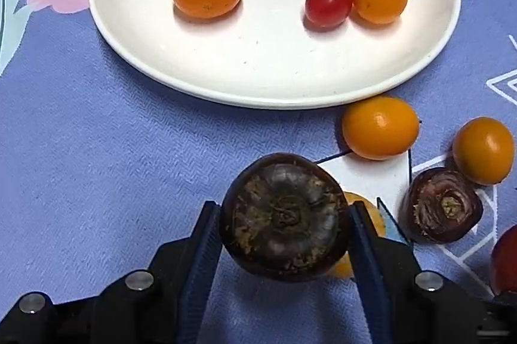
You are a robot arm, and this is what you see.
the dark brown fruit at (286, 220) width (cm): 4
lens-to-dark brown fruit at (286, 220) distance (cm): 11
